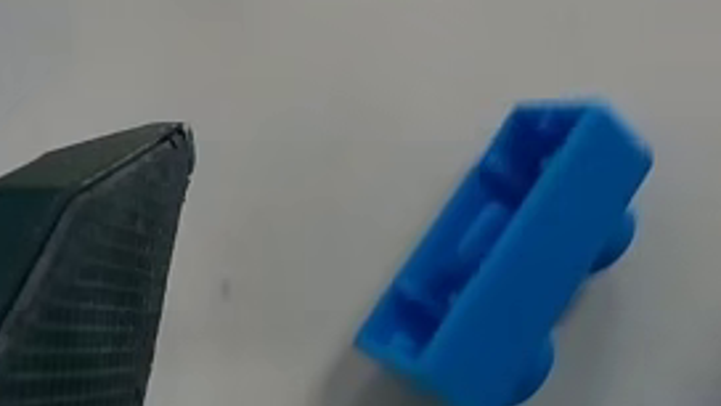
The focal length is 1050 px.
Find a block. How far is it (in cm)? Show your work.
Location: (536, 218)
Edges: (427, 391), (613, 113)
Size in pixels = √((613 - 427)² + (391 - 113)²) = 334 px
Real size ≈ 3.3 cm
Distance from the camera = focal length · real size / size in pixels = 1050 · 3.3 / 334 = 10.4 cm
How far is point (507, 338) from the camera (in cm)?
10.4
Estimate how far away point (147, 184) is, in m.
0.088
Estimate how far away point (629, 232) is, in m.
0.116
